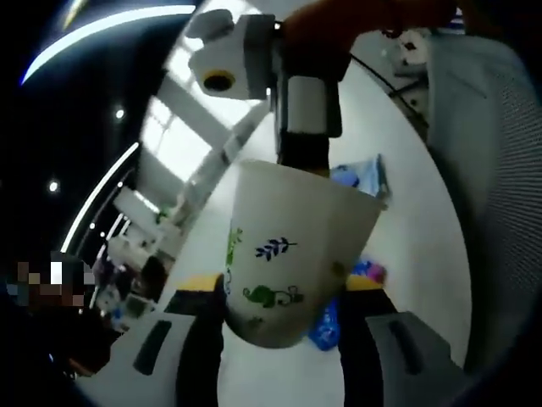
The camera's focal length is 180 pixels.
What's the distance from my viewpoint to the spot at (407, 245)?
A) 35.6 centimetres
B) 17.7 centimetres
B)
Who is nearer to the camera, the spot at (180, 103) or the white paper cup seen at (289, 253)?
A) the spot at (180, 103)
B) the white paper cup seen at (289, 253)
B)
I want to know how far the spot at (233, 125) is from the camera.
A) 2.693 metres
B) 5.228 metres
A)
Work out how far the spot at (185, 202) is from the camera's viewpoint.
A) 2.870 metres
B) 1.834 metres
A)
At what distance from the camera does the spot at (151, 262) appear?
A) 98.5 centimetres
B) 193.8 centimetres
B)
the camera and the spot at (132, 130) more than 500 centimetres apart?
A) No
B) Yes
A)
